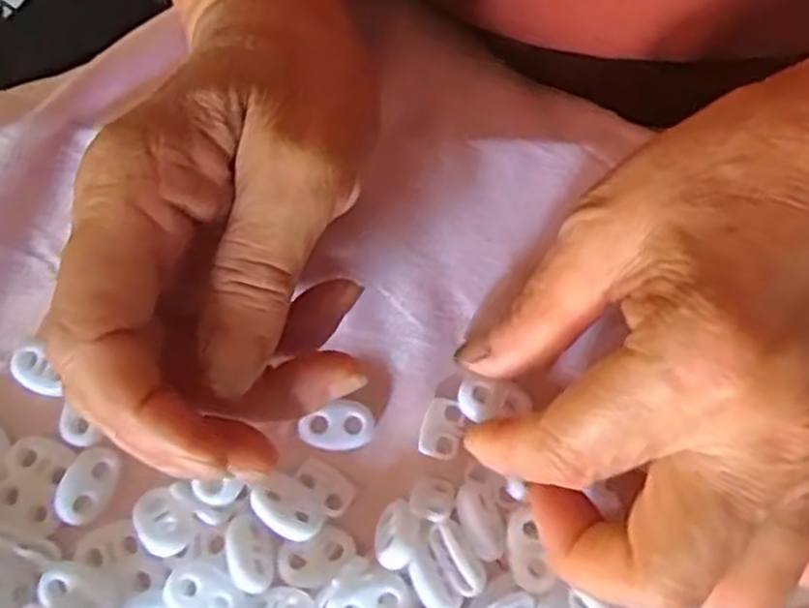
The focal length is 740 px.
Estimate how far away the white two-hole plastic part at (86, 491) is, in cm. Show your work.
Opposite edges: (107, 448), (67, 523)
True size ≈ 2.5 cm
Size in the image = sqrt((107 - 67)^2 + (523 - 448)^2) = 85 px
Depth = focal length * true size / size in the image = 740 * 2.5 / 85 = 21.8 cm
